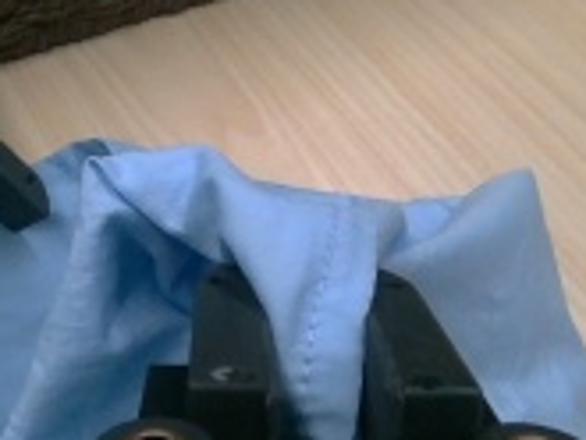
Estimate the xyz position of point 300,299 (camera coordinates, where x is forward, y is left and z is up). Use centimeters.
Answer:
(9.5, -0.1, -1.0)

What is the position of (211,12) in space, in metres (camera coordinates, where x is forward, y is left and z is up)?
(0.322, 0.035, 0.085)

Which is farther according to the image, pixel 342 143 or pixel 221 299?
pixel 342 143

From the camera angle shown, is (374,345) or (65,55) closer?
(374,345)

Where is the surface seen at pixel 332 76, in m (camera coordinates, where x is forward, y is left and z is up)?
(0.304, -0.014, 0.055)

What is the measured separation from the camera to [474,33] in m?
0.330

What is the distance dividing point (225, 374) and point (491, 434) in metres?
0.026

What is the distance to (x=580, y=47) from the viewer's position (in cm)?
33.0

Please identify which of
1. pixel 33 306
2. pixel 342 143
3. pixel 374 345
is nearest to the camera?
pixel 374 345

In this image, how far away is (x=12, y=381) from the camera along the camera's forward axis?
0.205 m

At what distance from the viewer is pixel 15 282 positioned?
0.226m

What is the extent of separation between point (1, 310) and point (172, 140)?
8.7 cm

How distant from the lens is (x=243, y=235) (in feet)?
0.358

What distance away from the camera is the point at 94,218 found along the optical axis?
113 millimetres

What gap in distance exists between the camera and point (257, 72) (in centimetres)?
30.1

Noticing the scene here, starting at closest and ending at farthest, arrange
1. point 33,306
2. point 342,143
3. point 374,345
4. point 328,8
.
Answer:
point 374,345
point 33,306
point 342,143
point 328,8

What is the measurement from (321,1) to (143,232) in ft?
0.783

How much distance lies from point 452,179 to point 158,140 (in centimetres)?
10.4

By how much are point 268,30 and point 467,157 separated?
0.098 meters

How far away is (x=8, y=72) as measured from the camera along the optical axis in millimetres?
288

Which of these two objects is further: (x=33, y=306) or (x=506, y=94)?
(x=506, y=94)

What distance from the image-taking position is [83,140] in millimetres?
269
